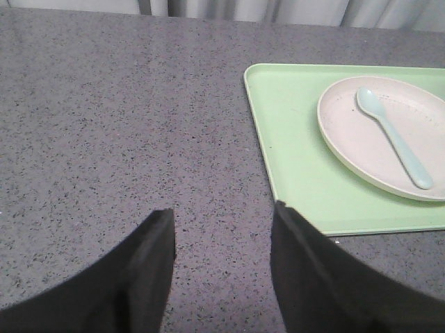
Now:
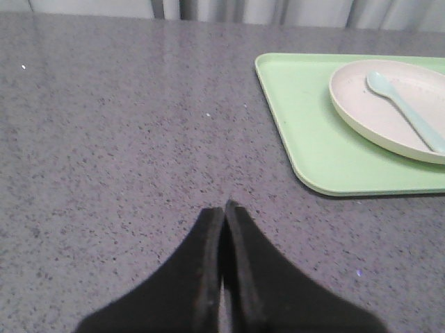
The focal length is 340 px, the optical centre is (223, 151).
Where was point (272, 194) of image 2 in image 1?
[254, 233]
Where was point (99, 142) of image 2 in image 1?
[81, 173]
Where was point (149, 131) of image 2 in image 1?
[132, 158]
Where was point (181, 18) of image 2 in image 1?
[169, 14]
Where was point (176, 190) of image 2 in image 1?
hidden
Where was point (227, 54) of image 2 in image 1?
[216, 61]
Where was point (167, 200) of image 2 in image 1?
hidden
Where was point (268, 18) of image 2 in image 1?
[260, 14]
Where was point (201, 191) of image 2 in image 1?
[183, 230]
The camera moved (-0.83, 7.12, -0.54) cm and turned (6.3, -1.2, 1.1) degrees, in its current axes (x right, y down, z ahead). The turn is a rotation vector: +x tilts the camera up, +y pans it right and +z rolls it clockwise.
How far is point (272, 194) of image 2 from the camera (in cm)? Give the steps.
Same point in image 1: (254, 233)
Lens distortion: small
Without the rotation = (254, 233) rotated by (-6.3, 1.2, -1.1) degrees = (264, 273)
Parallax in y = 273 - 194 = 79 px
Pixels from centre = 273 - 151 = 122 px
Depth = (focal length * move down - pixels from centre * move ahead) / parallax = (340 * 7.12 - 122 * (-0.54)) / 79 = (2420.8 - (-65.88)) / 79 = 2486.68 / 79 = 31.5 cm
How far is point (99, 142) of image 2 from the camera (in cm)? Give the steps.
Same point in image 1: (81, 173)
Lens distortion: small
Without the rotation = (81, 173) rotated by (-6.3, 1.2, -1.1) degrees = (88, 213)
Parallax in y = 213 - 142 = 71 px
Pixels from centre = 213 - 151 = 62 px
Depth = (focal length * move down - pixels from centre * move ahead) / parallax = (340 * 7.12 - 62 * (-0.54)) / 71 = (2420.8 - (-33.48)) / 71 = 2454.28 / 71 = 34.6 cm
